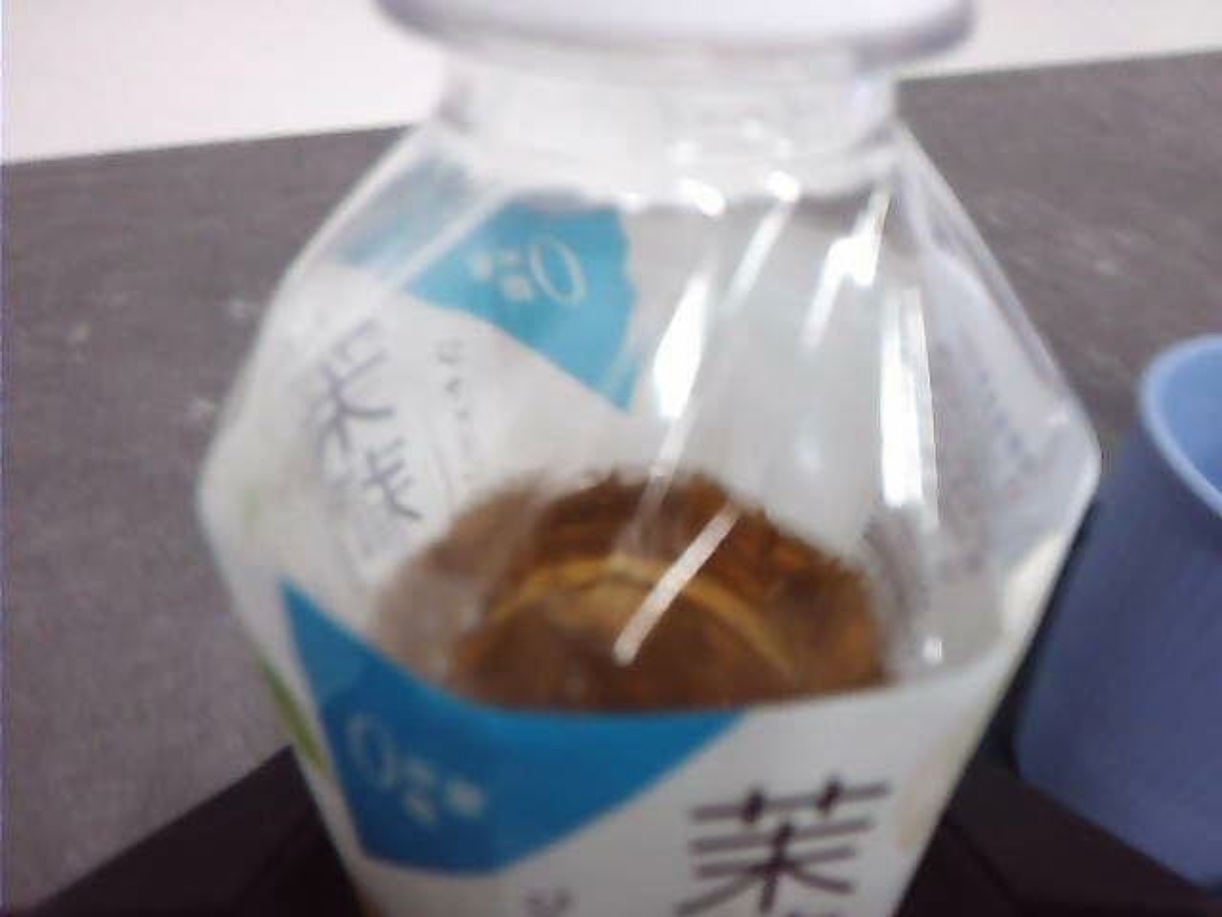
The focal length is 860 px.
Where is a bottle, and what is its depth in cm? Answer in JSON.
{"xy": [583, 568], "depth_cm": 22.5}
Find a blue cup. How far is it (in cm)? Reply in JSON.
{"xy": [1117, 734], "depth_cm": 18.3}
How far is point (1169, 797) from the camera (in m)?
0.180
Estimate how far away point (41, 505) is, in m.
0.295
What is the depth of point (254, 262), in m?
0.423
